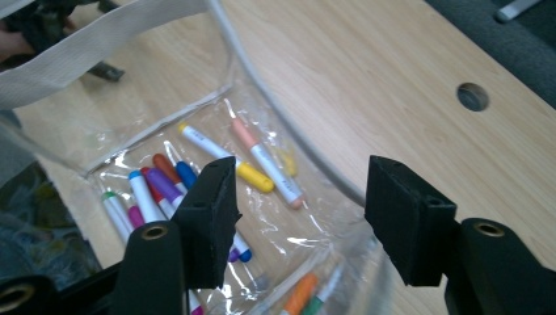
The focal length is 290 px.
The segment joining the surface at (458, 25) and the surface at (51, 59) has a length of 163.5 cm.
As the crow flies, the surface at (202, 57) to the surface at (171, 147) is 14.3 cm.
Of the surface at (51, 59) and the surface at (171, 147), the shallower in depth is the surface at (51, 59).
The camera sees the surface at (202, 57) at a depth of 40.2 cm.
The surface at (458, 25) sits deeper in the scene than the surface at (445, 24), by 88.8 cm.
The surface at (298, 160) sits 35.7 cm from the camera.
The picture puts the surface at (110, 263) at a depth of 29.7 cm.
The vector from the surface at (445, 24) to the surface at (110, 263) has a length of 57.8 cm.
